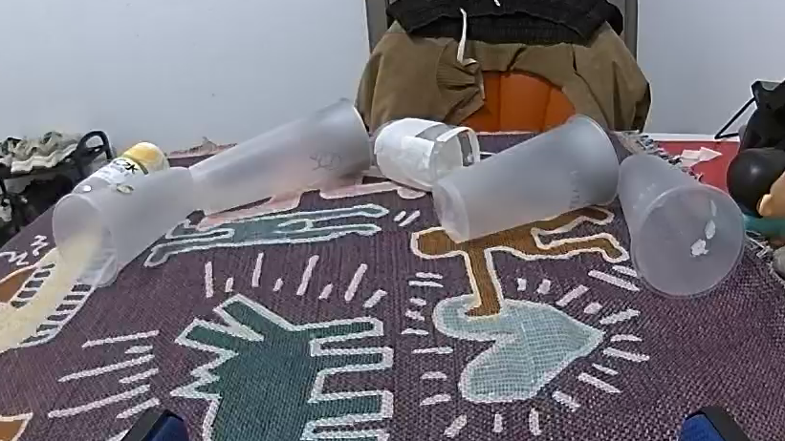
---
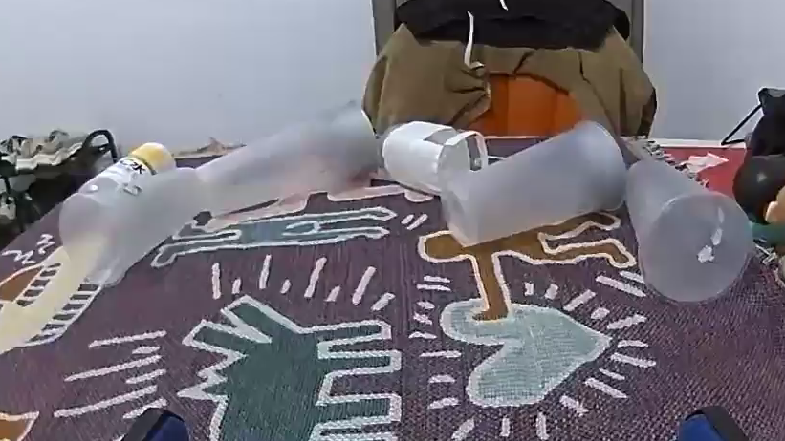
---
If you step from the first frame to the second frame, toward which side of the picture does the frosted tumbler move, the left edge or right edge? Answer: left edge
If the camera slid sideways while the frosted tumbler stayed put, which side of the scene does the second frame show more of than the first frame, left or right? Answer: right
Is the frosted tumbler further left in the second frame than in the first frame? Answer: yes
